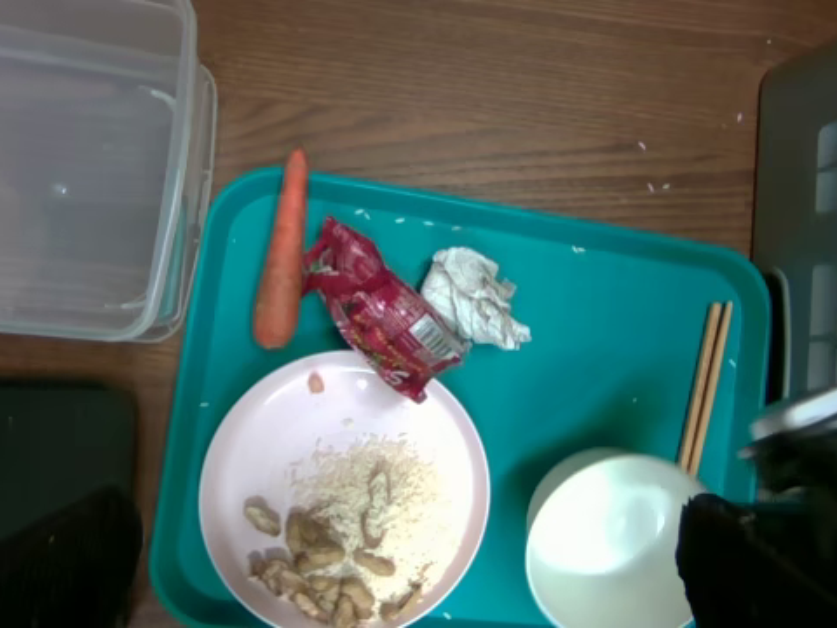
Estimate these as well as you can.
> pointing line of jaws within 40 mm of the red wrapper
Answer yes or no.
no
> What direction, left or right, puts the gripper in line with the white tissue?
right
> Robot, how far forward along the gripper's axis is the white tissue from your fingertips in millimeters?
262 mm
